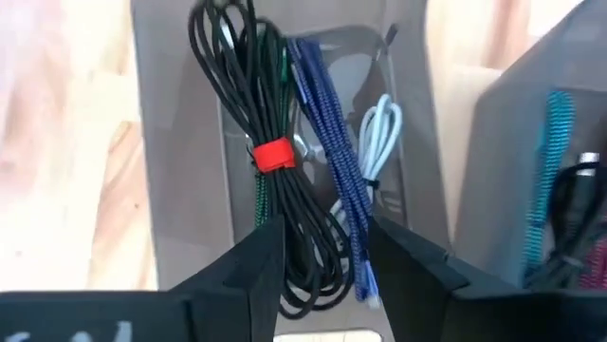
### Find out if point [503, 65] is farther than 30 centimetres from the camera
no

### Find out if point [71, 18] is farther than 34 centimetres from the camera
no

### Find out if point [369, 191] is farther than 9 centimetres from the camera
yes

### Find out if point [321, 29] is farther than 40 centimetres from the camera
no

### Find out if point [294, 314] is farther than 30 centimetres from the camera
no

